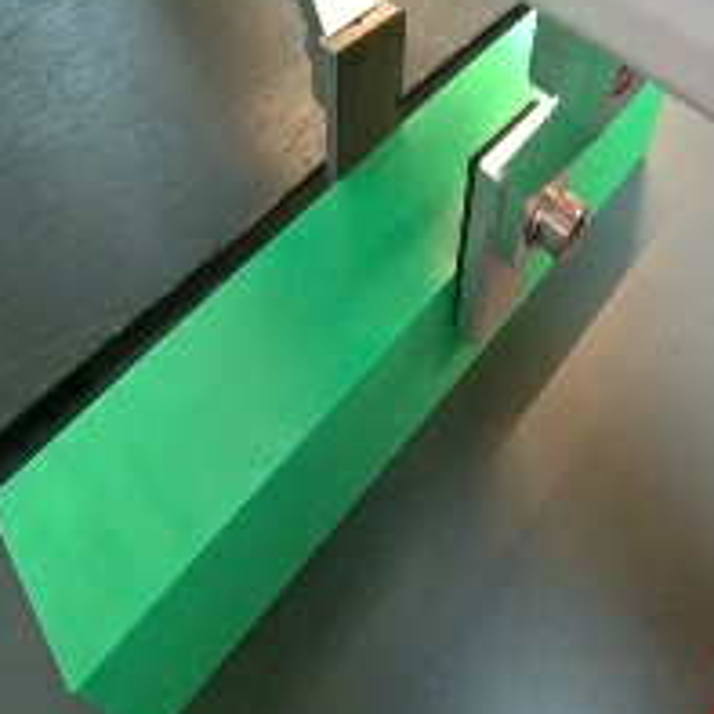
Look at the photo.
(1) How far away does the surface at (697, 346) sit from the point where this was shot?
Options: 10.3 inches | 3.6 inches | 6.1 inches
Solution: 6.1 inches
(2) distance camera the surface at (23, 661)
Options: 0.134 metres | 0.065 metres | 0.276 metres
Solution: 0.134 metres
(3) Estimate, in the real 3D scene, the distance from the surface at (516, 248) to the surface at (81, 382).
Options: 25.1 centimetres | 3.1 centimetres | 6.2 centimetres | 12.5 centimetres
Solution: 12.5 centimetres
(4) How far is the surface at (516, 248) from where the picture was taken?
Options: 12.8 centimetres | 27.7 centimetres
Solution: 12.8 centimetres
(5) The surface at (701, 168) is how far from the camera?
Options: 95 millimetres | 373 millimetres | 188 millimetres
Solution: 188 millimetres
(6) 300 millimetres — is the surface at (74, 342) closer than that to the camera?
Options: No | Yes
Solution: Yes
